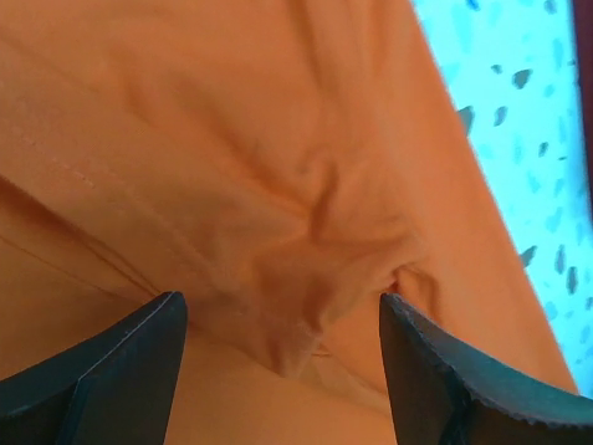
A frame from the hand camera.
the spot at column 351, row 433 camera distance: 218 mm
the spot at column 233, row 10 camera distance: 170 mm
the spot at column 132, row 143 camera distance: 149 mm
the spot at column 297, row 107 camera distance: 184 mm
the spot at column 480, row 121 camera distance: 260 mm
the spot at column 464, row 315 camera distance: 241 mm
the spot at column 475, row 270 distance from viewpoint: 246 mm
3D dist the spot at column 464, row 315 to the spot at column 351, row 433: 81 mm
